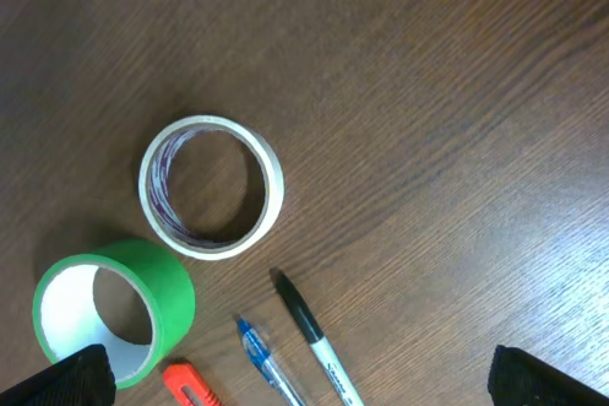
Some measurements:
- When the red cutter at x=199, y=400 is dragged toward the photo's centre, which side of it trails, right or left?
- left
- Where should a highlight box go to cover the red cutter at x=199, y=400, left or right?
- left
